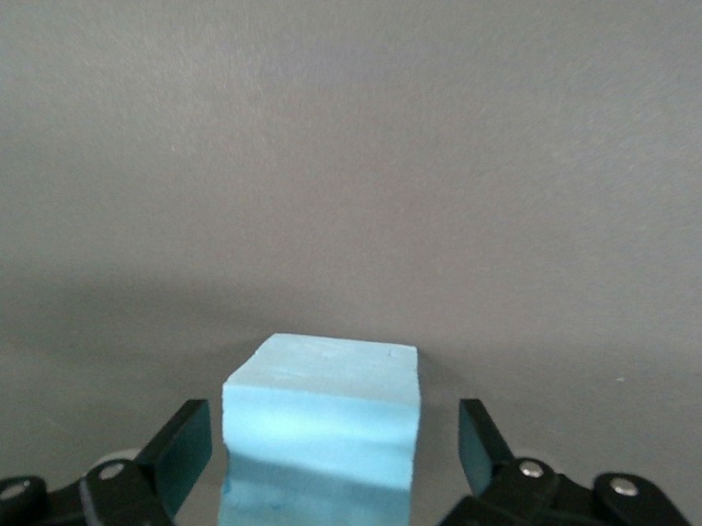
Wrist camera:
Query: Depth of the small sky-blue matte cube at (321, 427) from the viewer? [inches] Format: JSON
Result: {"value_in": 5.0}
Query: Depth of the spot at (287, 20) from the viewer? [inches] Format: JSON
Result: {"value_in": 6.7}
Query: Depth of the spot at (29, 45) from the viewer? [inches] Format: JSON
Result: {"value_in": 7.0}
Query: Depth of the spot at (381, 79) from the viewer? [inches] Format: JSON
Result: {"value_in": 6.7}
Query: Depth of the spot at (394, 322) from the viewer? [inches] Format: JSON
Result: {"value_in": 7.1}
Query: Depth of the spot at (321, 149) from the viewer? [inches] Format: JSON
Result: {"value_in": 6.9}
